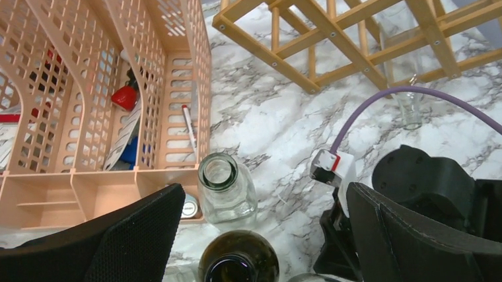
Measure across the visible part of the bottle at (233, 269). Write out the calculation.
Actual span ≈ 7.0 cm
Edge pixels: (199, 269), (279, 269)
Apparent span = 279 - 199 = 80 px
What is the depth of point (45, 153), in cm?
43.0
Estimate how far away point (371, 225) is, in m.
0.11
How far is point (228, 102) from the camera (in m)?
0.52
